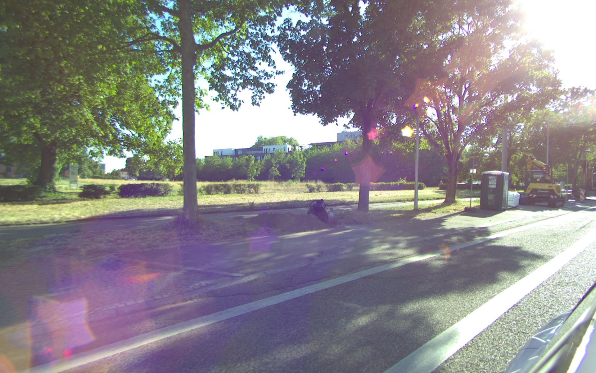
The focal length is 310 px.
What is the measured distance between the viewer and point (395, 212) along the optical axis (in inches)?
546

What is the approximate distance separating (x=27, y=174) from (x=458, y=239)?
63.7 ft

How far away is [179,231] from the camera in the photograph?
303 inches

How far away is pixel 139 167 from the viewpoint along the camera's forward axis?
838 inches

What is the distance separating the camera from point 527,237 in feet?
29.7

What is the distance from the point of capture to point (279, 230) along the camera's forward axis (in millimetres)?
9003

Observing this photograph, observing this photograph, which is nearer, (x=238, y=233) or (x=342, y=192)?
(x=238, y=233)

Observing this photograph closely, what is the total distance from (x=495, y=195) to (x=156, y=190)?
20088 millimetres

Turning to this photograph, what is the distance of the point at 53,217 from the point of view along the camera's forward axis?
9.55 meters

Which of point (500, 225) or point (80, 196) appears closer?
point (500, 225)

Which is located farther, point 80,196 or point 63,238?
point 80,196

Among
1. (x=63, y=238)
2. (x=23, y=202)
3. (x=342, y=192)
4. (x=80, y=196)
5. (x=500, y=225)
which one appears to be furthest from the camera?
(x=342, y=192)

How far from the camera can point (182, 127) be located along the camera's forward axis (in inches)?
313

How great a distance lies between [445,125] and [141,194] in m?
19.2

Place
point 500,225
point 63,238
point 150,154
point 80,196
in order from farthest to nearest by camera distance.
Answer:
point 150,154
point 80,196
point 500,225
point 63,238

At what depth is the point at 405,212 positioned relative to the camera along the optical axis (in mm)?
13977

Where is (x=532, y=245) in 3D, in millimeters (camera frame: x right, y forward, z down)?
(6092, 7860, 1523)

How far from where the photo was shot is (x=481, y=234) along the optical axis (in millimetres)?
9721

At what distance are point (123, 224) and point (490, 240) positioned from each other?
418 inches

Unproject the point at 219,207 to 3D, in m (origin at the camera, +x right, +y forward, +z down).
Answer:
(-3.22, 13.24, 1.02)

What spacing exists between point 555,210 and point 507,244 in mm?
15106

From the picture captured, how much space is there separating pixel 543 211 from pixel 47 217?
915 inches

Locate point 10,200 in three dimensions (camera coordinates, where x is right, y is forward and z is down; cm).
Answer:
(-1254, 1361, 75)
